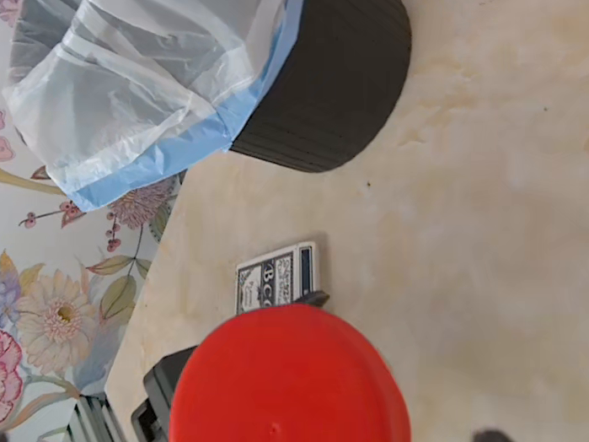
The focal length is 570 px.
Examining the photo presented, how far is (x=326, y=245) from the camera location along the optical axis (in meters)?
0.51

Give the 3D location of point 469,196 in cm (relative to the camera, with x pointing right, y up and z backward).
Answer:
(12.1, 2.0, -41.6)

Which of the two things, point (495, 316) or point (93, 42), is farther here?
point (495, 316)

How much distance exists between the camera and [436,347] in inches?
16.21

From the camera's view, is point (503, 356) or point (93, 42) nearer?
point (93, 42)

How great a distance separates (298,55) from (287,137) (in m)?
0.07

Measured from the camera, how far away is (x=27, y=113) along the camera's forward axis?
357mm

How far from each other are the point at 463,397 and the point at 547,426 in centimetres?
5.3

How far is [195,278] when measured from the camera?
661mm

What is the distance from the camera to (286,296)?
0.51 m

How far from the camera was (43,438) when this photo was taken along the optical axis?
32.08 inches

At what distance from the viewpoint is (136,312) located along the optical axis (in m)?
0.75

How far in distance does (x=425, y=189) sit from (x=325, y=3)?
15.2 cm

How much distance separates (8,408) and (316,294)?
0.53m

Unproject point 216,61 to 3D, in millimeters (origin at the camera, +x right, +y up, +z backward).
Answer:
(-51, 97, -350)

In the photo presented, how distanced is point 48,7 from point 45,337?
461 mm

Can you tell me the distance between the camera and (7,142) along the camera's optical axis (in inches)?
25.81

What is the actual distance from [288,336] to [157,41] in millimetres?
219

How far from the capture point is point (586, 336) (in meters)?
0.34

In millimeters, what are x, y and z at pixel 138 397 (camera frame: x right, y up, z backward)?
(-192, -193, -690)
